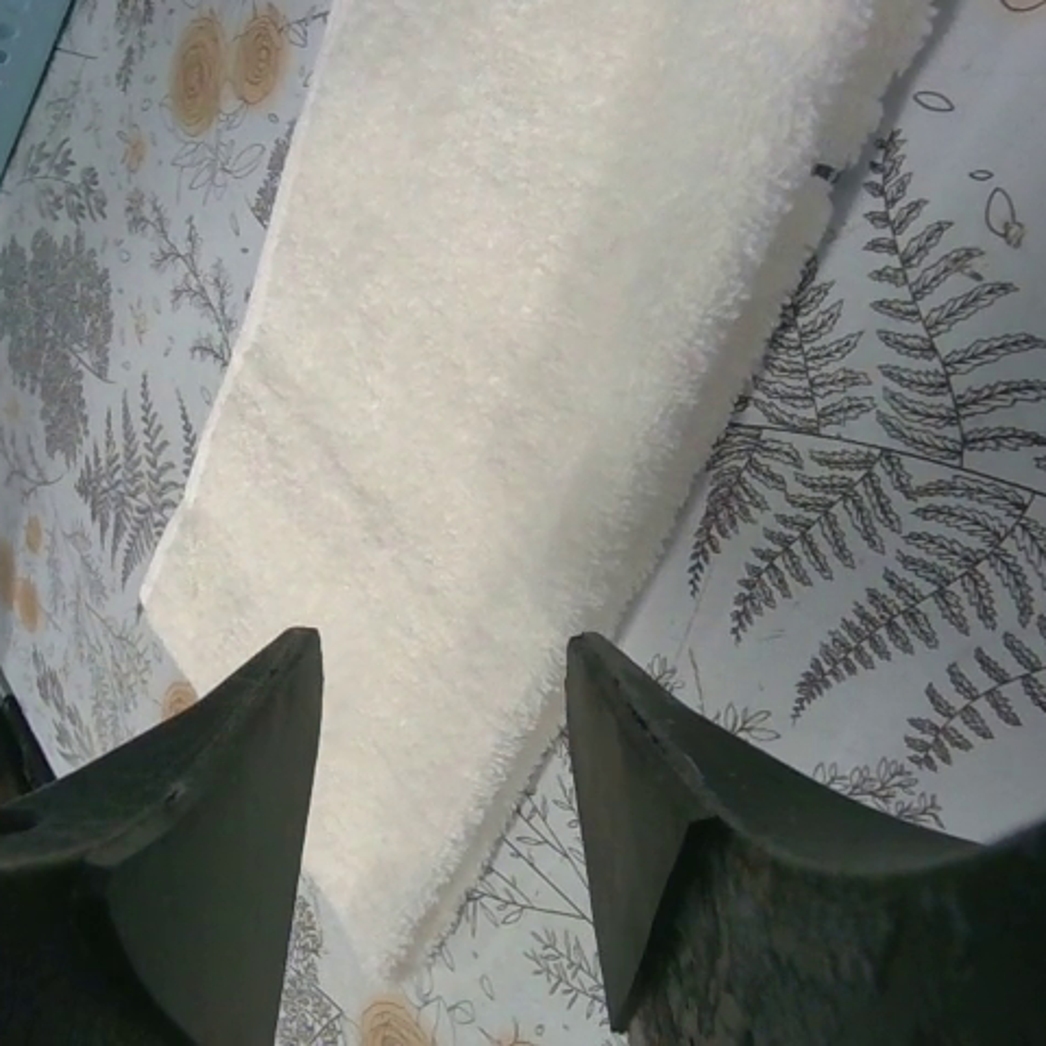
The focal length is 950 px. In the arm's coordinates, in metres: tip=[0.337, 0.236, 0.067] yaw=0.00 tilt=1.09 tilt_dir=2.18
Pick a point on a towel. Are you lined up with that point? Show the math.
Towel: pixel (550, 219)
Where the gripper would land if lowered vertically: (681, 604)
Error right in the image: about -0.036 m
Error up in the image: about 0.084 m
Image right, in the arm's axes = (cos(yaw), sin(yaw)) = (cos(0.00), sin(0.00)) = (1.000, 0.000)
Image up, in the arm's axes = (-sin(yaw), cos(yaw)) = (0.000, 1.000)
Move = error right * image right + error up * image up = -0.036 * (1.000, 0.000) + 0.084 * (0.000, 1.000) = (-0.036, 0.084) m
Goal = tip + move = (0.337, 0.236) + (-0.036, 0.084) = (0.301, 0.320) m
Distance to move = sqrt((-0.036)^2 + 0.084^2) = 0.091 m
Lined up (within 0.02 m)? 0.091 >= 0.02, so no
